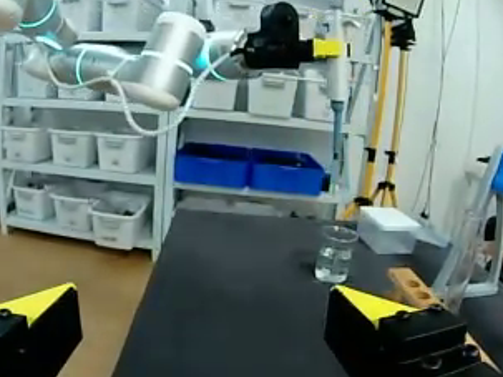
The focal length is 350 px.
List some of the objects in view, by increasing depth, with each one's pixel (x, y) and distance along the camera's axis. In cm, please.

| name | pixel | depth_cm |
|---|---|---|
| white box | [384, 230] | 64.6 |
| white box | [273, 95] | 183.5 |
| white box | [213, 93] | 189.2 |
| blue plastic bin | [273, 170] | 191.8 |
| white plastic bin | [117, 218] | 194.5 |
| blue plastic bin | [196, 163] | 195.6 |
| white box | [122, 153] | 204.0 |
| white metal shelf | [145, 178] | 206.1 |
| white box | [27, 85] | 206.2 |
| white box | [20, 143] | 206.8 |
| white box | [68, 148] | 207.0 |
| white box | [72, 210] | 211.3 |
| white box | [32, 200] | 220.7 |

